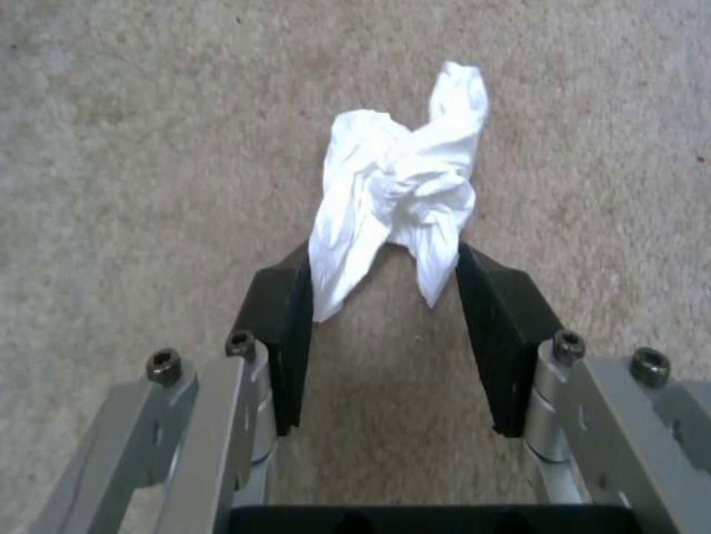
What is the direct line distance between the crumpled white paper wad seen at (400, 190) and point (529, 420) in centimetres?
approximately 7 centimeters
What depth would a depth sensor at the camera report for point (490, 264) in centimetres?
approximately 11 centimeters
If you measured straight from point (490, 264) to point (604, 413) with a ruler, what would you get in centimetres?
approximately 5 centimeters
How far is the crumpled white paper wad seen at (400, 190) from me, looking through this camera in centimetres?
approximately 13 centimeters
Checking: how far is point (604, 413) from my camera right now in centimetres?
approximately 7 centimeters
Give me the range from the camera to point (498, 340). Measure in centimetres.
approximately 10 centimeters
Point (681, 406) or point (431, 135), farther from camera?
point (431, 135)
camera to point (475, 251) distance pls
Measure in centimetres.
approximately 12 centimeters
